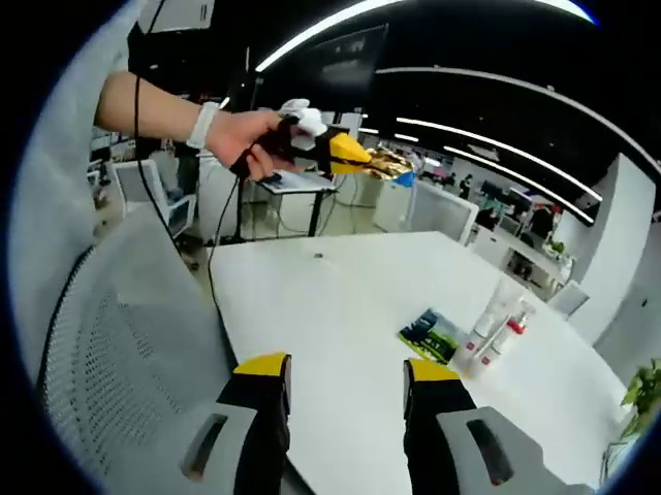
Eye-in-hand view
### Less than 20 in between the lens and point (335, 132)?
Yes

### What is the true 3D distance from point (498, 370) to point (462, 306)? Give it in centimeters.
22 cm

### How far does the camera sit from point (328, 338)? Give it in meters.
0.35 m

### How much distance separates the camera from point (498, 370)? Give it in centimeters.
34 cm

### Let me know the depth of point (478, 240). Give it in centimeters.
203 cm

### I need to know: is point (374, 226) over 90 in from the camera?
Yes

